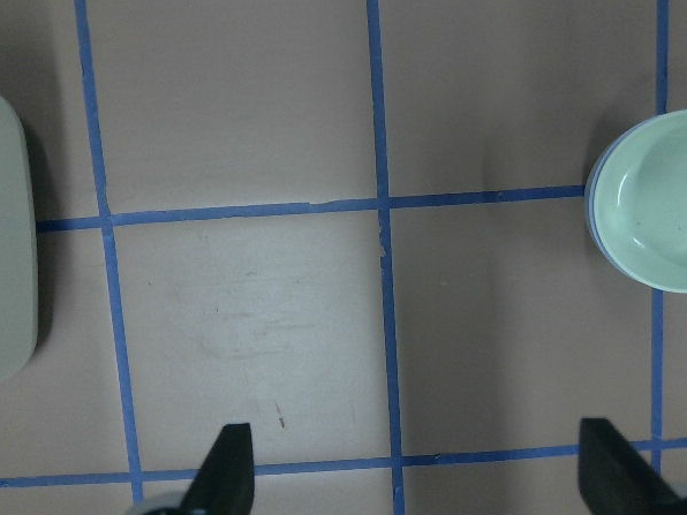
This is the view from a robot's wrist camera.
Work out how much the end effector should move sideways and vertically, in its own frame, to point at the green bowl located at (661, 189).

right 0.231 m / up 0.067 m

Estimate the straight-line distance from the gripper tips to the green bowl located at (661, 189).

~0.387 m

